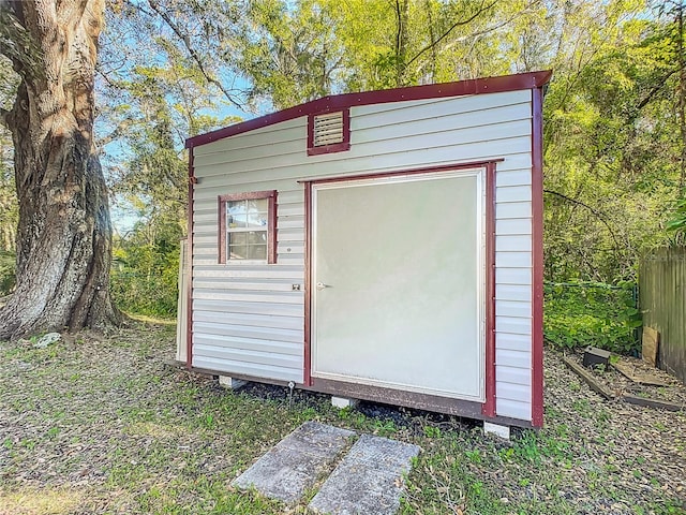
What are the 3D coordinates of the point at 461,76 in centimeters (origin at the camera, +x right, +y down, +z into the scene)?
(289, -441, 955)

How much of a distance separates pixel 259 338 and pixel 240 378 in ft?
1.50

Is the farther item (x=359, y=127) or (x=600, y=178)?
(x=600, y=178)

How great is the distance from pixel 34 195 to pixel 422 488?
21.2ft

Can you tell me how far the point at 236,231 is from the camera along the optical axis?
3818 millimetres

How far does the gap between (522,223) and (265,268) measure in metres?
2.19

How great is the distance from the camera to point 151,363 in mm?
4652

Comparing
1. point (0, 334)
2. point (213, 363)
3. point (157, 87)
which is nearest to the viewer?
point (213, 363)

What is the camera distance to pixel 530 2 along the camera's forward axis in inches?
320

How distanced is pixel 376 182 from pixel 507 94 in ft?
3.67

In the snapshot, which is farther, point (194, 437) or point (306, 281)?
point (306, 281)

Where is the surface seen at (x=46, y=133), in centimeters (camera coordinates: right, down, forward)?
(-424, -177, 560)

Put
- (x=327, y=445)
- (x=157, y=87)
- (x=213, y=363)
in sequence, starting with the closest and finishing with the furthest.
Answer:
(x=327, y=445) < (x=213, y=363) < (x=157, y=87)

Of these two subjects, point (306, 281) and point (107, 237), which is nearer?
point (306, 281)

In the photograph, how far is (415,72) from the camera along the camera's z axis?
8789 millimetres

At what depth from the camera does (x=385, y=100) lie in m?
3.13

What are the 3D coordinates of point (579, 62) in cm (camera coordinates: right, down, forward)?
(423, -348, 699)

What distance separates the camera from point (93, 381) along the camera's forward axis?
13.2ft

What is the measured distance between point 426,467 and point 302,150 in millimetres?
2623

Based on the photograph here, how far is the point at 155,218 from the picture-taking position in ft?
30.9

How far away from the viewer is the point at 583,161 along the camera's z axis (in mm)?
6340

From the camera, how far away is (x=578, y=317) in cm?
518

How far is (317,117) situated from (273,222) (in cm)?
101
